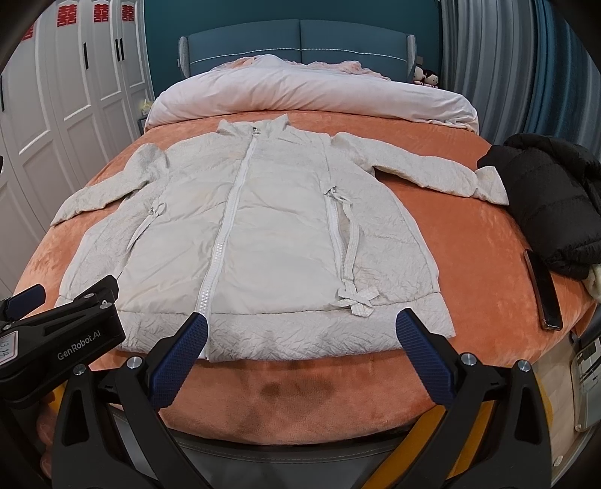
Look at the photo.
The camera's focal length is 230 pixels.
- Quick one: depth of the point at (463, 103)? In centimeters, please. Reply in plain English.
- The point at (463, 103) sits about 86.1 cm away.
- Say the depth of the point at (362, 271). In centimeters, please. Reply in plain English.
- The camera is 27.3 cm from the point at (362, 271).
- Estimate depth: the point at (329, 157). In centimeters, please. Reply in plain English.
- That's 49.3 cm.
